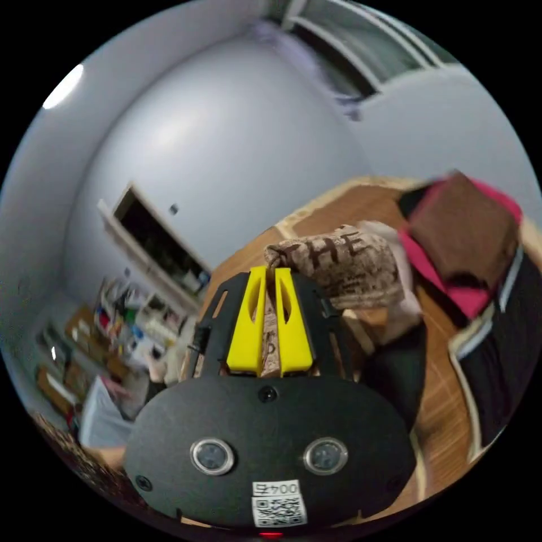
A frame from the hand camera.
Query: Depth-wise, which is further back, the point at [156, 311] or the point at [199, 289]?
Result: The point at [199, 289].
Query: Depth-wise, which is further back, the point at [211, 153] or the point at [178, 216]?
Result: The point at [178, 216].
Query: Depth-wise, which is further back, the point at [329, 184] or the point at [264, 133]?
Result: The point at [329, 184].
Query: Range to the point at [177, 267]?
Result: 3.3 meters.
Query: I'd like to know the distance between the point at [199, 289] and the point at [156, 311].
Result: 1.3 meters.
